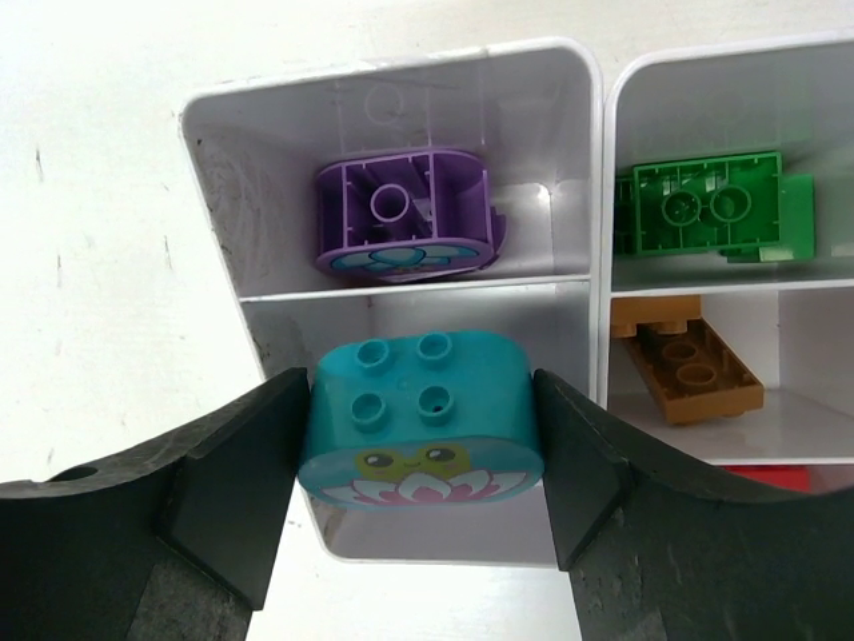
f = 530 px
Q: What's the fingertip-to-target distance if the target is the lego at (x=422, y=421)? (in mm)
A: About 34mm.
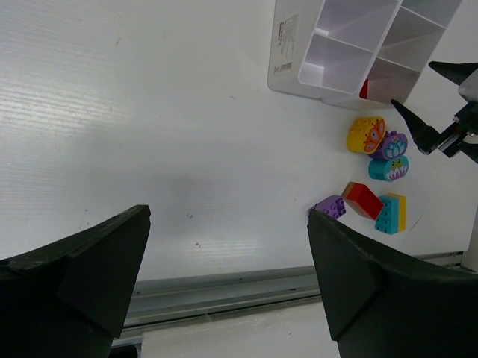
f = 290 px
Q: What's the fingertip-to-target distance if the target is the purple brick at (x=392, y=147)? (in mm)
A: About 422mm.
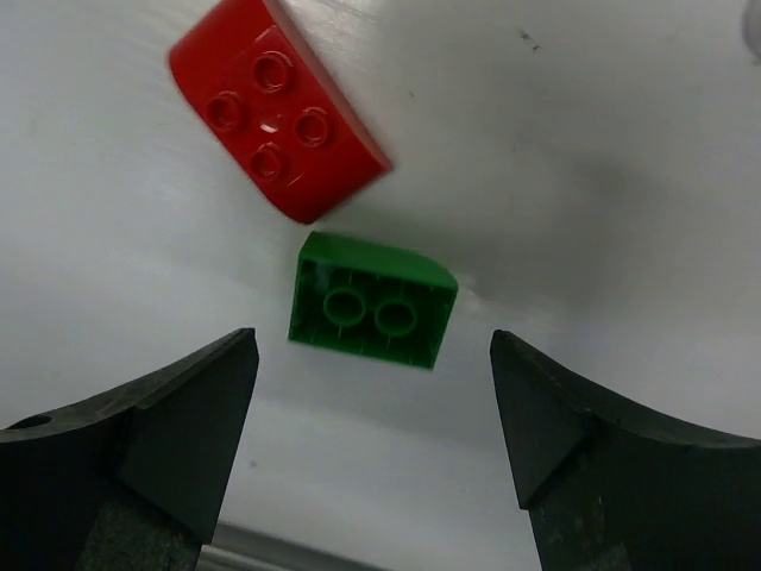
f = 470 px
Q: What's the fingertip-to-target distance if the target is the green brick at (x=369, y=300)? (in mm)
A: About 15mm.
